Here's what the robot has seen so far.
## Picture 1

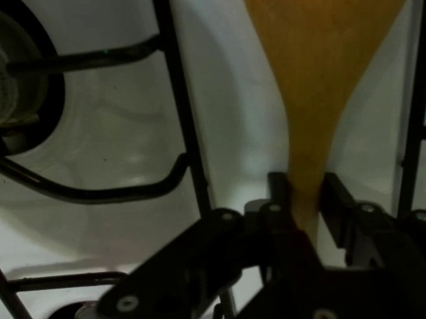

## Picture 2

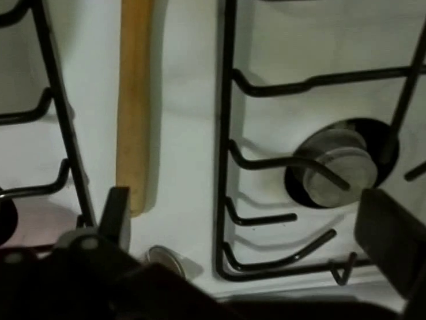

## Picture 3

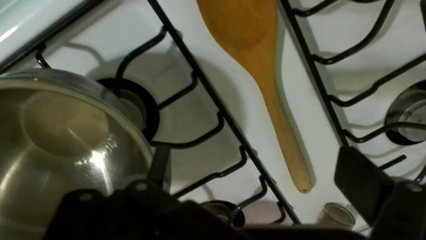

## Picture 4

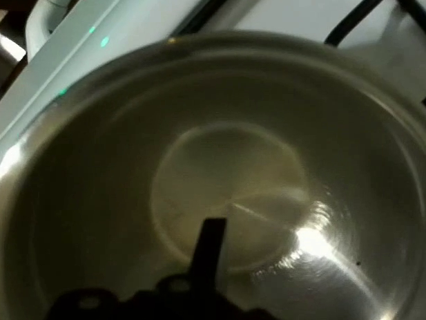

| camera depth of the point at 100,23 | 0.298 m. |
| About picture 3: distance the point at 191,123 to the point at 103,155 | 0.116 m. |
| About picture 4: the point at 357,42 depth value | 0.285 m. |
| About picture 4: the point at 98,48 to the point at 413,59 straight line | 0.176 m. |
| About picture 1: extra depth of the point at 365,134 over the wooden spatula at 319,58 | 0.030 m. |
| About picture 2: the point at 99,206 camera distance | 0.328 m. |
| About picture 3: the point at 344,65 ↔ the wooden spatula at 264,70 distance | 0.106 m. |
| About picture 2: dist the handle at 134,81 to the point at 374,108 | 0.194 m. |
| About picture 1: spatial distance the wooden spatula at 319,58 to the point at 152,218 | 0.143 m. |
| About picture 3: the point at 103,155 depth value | 0.314 m. |
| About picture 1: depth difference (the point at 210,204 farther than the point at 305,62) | 0.054 m. |
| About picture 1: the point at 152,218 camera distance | 0.214 m. |
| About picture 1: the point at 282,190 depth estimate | 0.144 m. |
